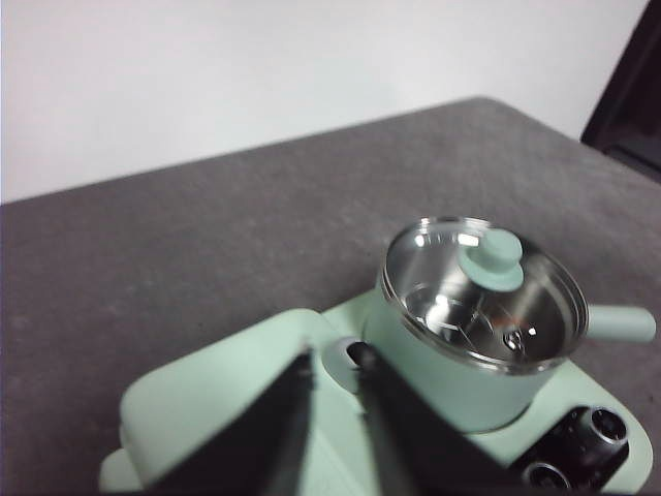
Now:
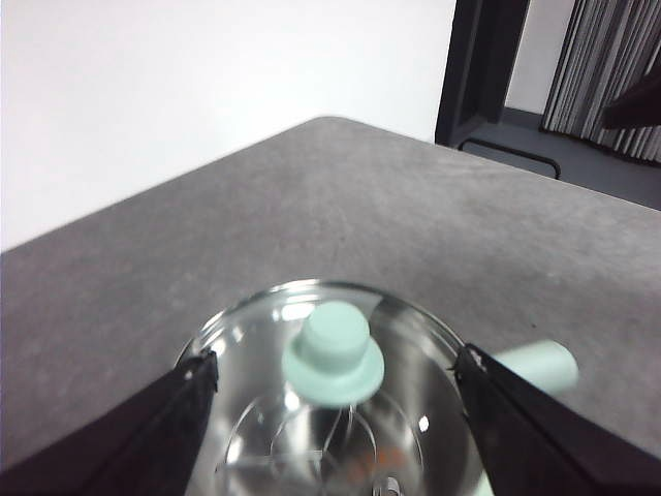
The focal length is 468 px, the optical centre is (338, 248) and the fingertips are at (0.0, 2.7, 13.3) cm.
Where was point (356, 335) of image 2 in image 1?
[515, 251]
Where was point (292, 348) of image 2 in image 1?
[466, 253]
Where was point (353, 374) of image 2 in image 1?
[504, 275]
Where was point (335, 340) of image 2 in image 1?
[500, 251]
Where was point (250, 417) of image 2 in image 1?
[415, 294]
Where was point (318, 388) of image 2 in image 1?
[480, 276]
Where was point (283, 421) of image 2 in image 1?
[431, 305]
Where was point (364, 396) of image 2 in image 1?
[505, 290]
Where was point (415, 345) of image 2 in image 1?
[537, 280]
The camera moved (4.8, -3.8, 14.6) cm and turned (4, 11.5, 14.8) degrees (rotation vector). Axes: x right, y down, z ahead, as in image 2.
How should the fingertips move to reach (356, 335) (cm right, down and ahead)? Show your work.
Same point in image 1: (515, 251)
Lens distortion: small
Without the rotation = (515, 251) rotated by (-4, -11.5, -14.8) degrees = (414, 251)
Parallax in y = 251 − 335 = -84 px
Pixels from centre = 251 − 248 = 3 px
Depth = (focal length × move down − pixels from centre × move ahead) / parallax = (468 × (-3.8) − 3 × 14.6) / (-84) = (-1778.4 − 43.8) / (-84) = -1822.2 / (-84) = 21.7 cm
Right of the camera = (x − centre x) × depth / focal length = (356 − 338) × 21.7 / 468 = 0.8 cm
Down from the camera = (y − centre y) × depth / focal length = (335 − 248) × 21.7 / 468 = 4.0 cm
Offset = (right, down, depth) − fingertips = (0.8, 4.0, 21.7) − (0.0, 2.7, 13.3) = (0.8, 1.3, 8.4) cm
Would the fingertips close on that exact spot? no
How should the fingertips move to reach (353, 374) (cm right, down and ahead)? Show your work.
Same point in image 1: (504, 275)
Lens distortion: small
Without the rotation = (504, 275) rotated by (-4, -11.5, -14.8) degrees = (411, 276)
Parallax in y = 276 − 374 = -98 px
Pixels from centre = 276 − 248 = 28 px
Depth = (focal length × move down − pixels from centre × move ahead) / parallax = (468 × (-3.8) − 28 × 14.6) / (-98) = (-1778.4 − 408.8) / (-98) = -2187.2 / (-98) = 22.3 cm
Right of the camera = (x − centre x) × depth / focal length = (353 − 338) × 22.3 / 468 = 0.7 cm
Down from the camera = (y − centre y) × depth / focal length = (374 − 248) × 22.3 / 468 = 6.0 cm
Offset = (right, down, depth) − fingertips = (0.7, 6.0, 22.3) − (0.0, 2.7, 13.3) = (0.7, 3.3, 9.0) cm
Would the fingertips close on that exact spot? no
